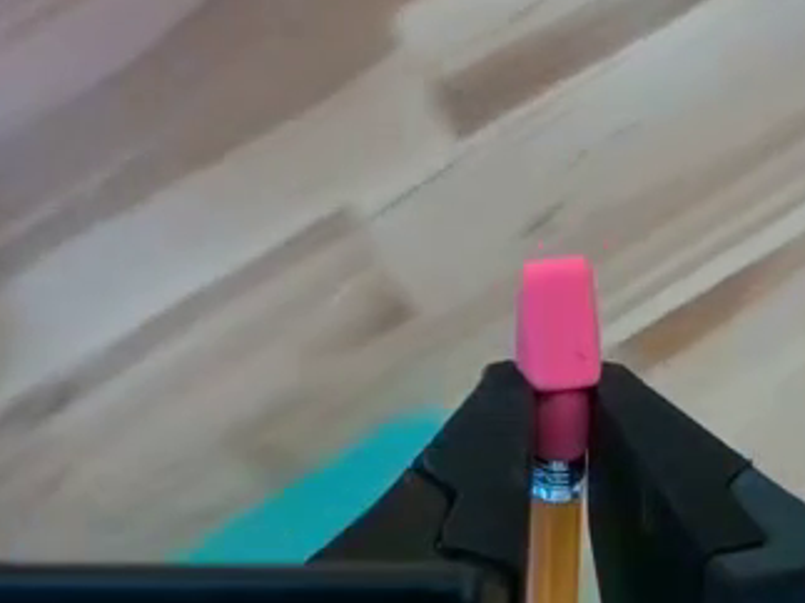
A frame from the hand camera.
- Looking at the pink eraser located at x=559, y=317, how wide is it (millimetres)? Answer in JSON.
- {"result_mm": 10}
